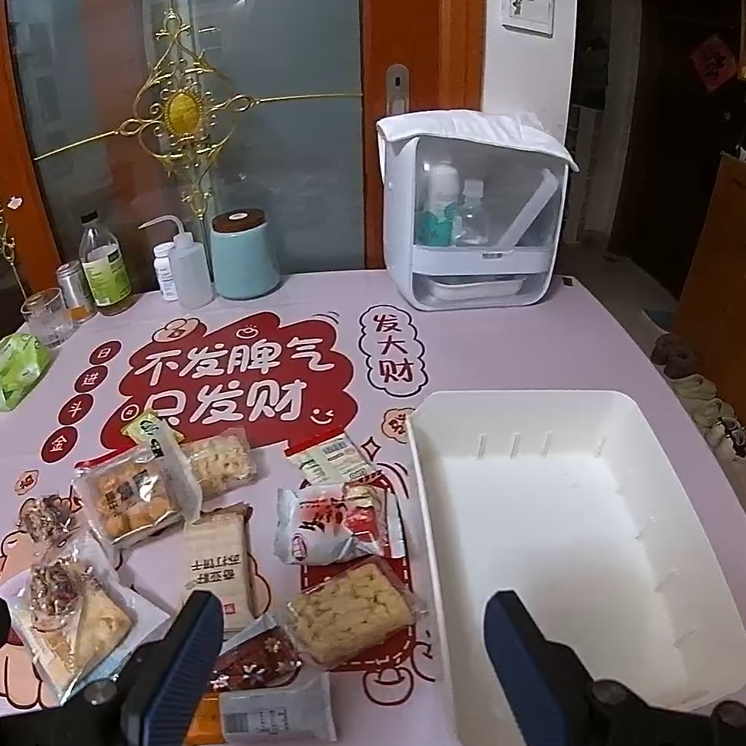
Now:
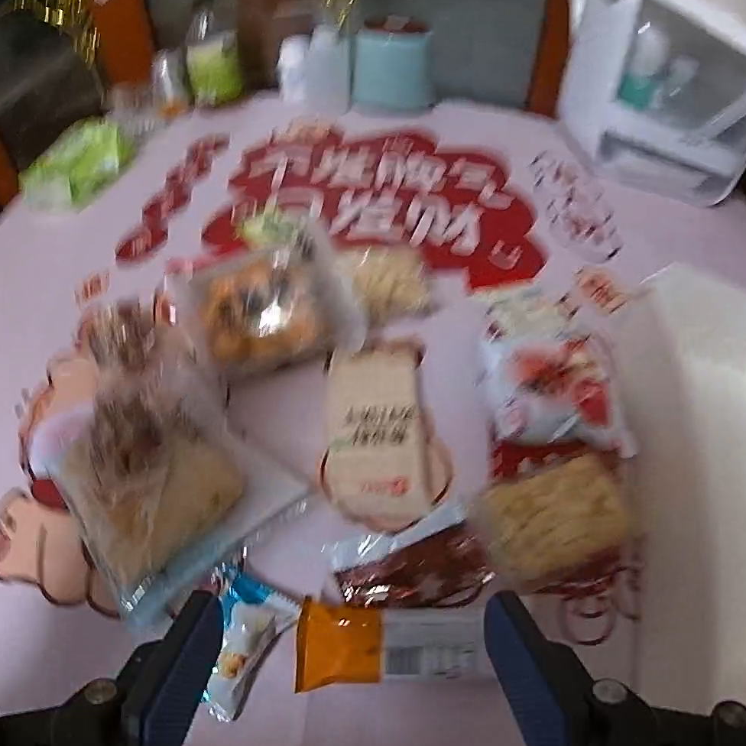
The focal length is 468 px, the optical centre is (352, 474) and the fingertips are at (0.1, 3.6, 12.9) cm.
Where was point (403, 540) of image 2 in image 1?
[231, 644]
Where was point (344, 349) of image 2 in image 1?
[189, 518]
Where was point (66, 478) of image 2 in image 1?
[18, 621]
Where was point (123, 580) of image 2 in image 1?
[58, 686]
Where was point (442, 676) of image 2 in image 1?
[265, 732]
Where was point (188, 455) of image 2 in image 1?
[93, 600]
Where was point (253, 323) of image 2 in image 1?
[129, 506]
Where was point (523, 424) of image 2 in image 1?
[302, 553]
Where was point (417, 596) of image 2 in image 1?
[248, 681]
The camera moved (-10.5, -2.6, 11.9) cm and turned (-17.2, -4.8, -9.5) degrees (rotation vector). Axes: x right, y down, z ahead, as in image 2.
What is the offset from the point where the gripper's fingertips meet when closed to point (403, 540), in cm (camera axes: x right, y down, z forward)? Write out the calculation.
Match in image 1: (231, 644)
Lens distortion: too large to triangulate
Depth by eye: about 25.9 cm
Right of the camera = (x - centre x) * depth / focal length = (403 - 352) * 25.9 / 468 = 2.8 cm
Down from the camera = (y - centre y) * depth / focal length = (540 - 474) * 25.9 / 468 = 3.7 cm
From the fingertips = (right, down, depth) - fingertips = (2.8, 3.7, 25.9) - (0.1, 3.6, 12.9) = (2.7, 0.1, 13.0) cm
Would closing now pinch that exact spot? no
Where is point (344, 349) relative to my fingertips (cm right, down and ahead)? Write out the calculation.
Match in image 1: (189, 518)
Lens distortion: too large to triangulate
Depth by eye: about 29.8 cm
Right of the camera = (x - centre x) * depth / focal length = (344 - 352) * 29.8 / 468 = -0.5 cm
Down from the camera = (y - centre y) * depth / focal length = (349 - 474) * 29.8 / 468 = -8.0 cm
From the fingertips = (right, down, depth) - fingertips = (-0.5, -8.0, 29.8) - (0.1, 3.6, 12.9) = (-0.6, -11.6, 16.9) cm
Would closing now pinch that exact spot? no
